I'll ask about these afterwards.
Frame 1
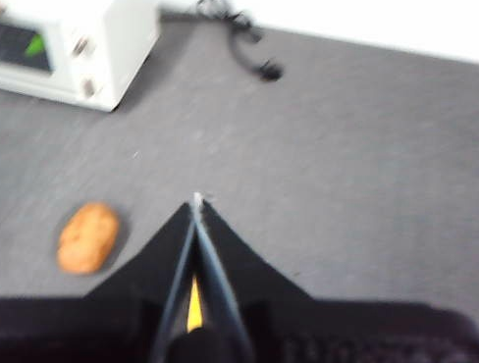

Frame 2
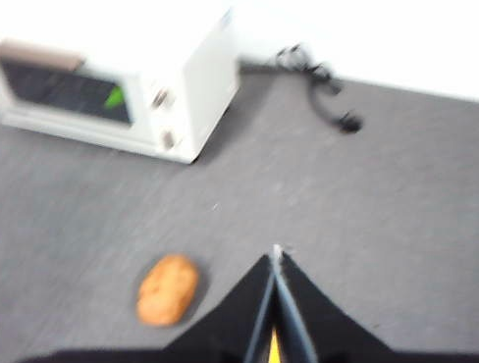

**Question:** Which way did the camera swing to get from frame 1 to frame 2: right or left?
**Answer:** Left

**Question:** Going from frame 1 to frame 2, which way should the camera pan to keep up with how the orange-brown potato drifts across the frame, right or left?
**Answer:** Right

